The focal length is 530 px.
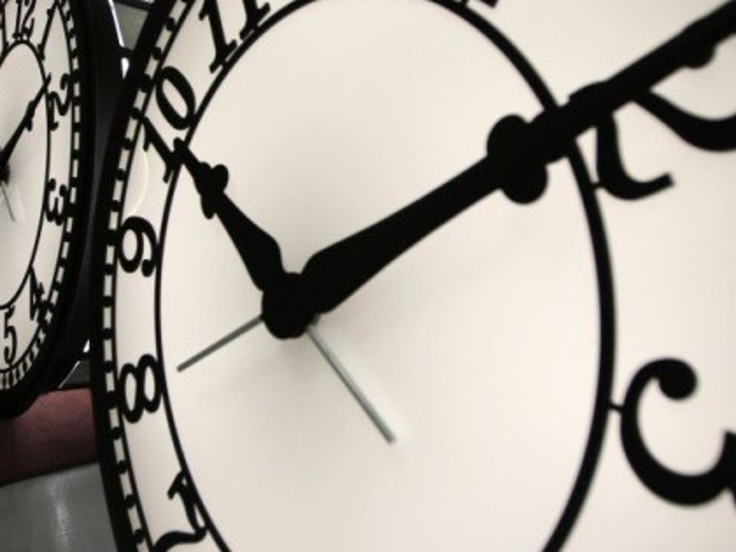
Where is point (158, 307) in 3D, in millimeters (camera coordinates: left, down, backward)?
(244, 36, -585)

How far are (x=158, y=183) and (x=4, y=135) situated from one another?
25.6 inches

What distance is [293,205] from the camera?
1.58 feet

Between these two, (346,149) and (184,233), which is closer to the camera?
(346,149)

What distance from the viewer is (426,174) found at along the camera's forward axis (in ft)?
1.30

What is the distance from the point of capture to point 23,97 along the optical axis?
3.03 feet

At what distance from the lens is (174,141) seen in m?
0.58

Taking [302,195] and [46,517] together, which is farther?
[46,517]

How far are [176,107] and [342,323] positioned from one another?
335mm

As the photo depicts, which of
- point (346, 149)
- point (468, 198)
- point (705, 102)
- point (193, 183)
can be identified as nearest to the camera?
point (705, 102)

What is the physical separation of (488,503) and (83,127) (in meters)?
0.72

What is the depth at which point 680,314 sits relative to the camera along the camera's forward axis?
1.00 feet

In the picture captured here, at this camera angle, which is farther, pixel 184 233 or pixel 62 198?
pixel 62 198

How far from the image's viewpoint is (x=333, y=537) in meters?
0.43

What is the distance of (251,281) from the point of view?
51 centimetres

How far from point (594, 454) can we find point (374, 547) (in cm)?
18

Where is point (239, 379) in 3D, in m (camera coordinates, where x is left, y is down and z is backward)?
(0.13, 0.10, -0.51)

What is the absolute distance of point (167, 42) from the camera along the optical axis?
593mm

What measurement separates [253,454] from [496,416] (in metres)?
0.24

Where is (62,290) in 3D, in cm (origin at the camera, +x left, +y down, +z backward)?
(47, 2, -75)

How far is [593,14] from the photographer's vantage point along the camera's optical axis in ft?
1.06

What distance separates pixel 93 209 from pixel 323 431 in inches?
20.2

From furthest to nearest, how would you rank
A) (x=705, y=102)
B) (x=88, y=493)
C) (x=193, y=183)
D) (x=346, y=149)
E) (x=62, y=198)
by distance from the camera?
(x=88, y=493), (x=62, y=198), (x=193, y=183), (x=346, y=149), (x=705, y=102)
